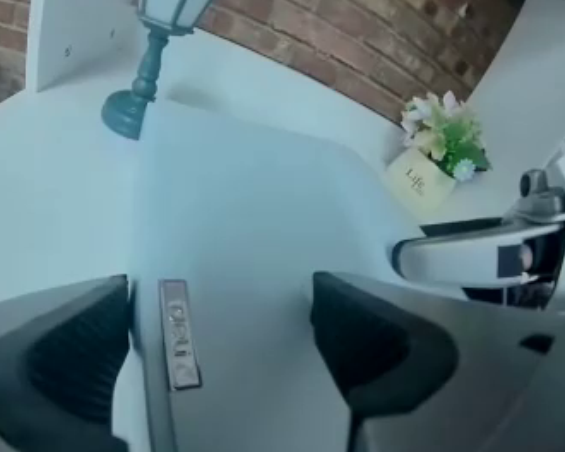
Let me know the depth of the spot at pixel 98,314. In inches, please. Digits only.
2.5

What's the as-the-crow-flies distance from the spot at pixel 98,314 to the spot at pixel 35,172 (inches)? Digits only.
6.4

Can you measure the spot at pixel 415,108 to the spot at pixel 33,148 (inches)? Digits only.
22.2

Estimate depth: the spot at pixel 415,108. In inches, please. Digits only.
17.3

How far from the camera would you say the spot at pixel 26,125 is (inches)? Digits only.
5.8

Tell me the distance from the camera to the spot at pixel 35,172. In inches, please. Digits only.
5.4

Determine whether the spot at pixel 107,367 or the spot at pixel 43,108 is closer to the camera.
spot at pixel 107,367

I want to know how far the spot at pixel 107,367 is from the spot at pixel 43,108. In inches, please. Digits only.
9.9

